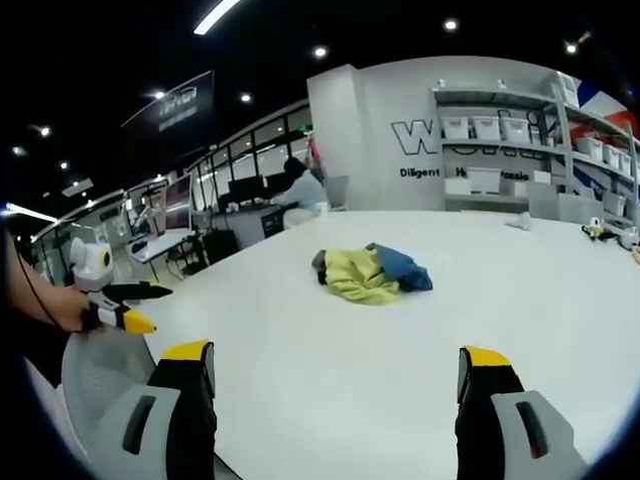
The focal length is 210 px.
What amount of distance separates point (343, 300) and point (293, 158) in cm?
225.8

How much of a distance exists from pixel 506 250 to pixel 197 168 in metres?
7.301

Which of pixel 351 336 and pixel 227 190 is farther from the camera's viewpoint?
pixel 227 190

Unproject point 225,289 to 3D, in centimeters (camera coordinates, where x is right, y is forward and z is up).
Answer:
(-25.7, 52.6, -13.1)

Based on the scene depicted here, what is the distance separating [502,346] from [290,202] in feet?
7.721

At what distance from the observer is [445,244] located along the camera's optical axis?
571 mm

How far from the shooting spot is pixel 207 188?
19.078 feet

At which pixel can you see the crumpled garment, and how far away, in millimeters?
(372,271), 400 millimeters

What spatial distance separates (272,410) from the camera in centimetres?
18.7

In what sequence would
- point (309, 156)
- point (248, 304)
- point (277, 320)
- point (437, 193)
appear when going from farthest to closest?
point (309, 156) → point (437, 193) → point (248, 304) → point (277, 320)

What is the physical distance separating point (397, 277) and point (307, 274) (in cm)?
24.5

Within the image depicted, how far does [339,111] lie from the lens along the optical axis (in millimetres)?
2461

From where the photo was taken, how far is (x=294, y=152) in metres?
3.897

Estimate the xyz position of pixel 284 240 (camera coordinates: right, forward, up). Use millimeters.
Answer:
(-148, 889, -2)

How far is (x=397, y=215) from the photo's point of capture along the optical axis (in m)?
1.026

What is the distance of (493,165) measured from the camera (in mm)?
1806

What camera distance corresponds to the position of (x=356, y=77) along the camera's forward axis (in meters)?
2.248

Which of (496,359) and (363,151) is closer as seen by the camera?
(496,359)
